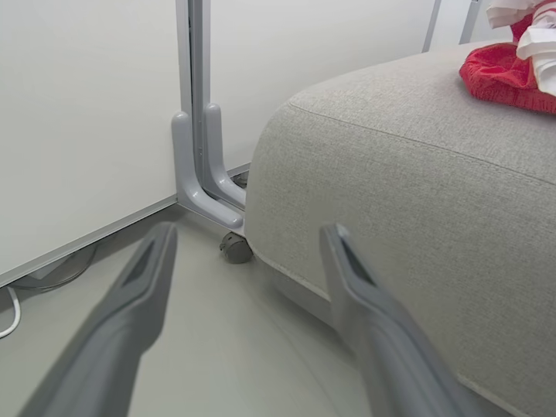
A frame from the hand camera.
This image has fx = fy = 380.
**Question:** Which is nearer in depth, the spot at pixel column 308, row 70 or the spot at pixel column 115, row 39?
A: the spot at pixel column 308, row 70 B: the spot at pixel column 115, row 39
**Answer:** B

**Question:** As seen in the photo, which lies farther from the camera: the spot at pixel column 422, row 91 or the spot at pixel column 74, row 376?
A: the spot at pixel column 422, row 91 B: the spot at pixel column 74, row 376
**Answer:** A

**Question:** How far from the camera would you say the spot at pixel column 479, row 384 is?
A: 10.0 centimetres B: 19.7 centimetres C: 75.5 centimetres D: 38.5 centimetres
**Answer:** D

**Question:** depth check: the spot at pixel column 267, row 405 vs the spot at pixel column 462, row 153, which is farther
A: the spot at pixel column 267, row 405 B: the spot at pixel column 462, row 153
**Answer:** A

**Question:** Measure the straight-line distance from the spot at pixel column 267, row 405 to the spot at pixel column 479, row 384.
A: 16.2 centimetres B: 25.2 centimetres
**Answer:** B

